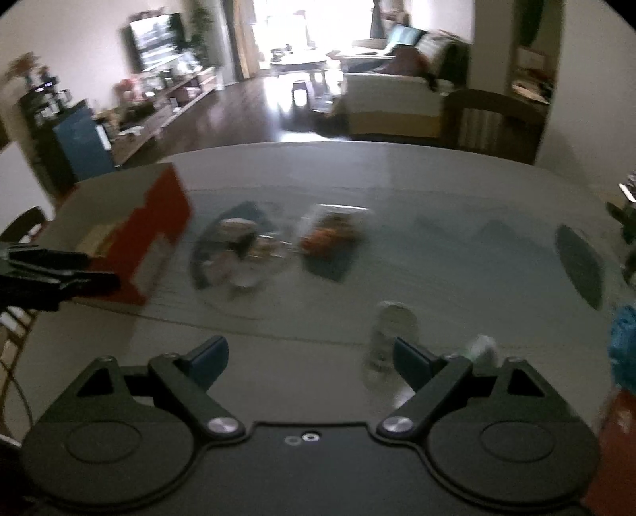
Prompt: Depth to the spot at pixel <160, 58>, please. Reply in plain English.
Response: About 258.2 centimetres.

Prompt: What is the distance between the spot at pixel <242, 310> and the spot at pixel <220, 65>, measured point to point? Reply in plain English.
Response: About 473.8 centimetres.

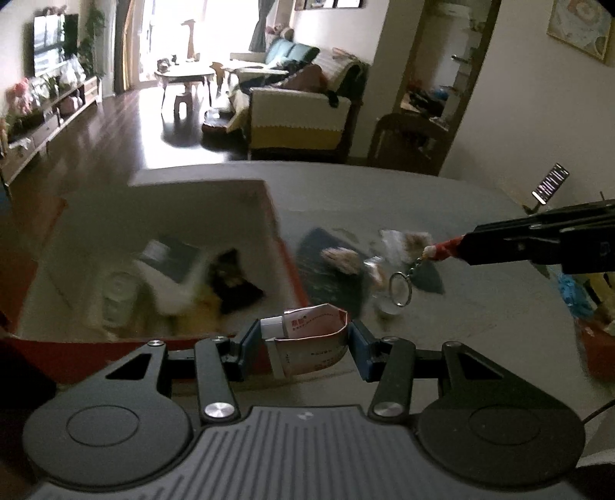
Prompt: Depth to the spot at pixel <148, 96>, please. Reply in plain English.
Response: About 316.8 centimetres.

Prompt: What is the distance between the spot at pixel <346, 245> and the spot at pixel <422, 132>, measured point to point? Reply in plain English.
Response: About 104.1 centimetres.

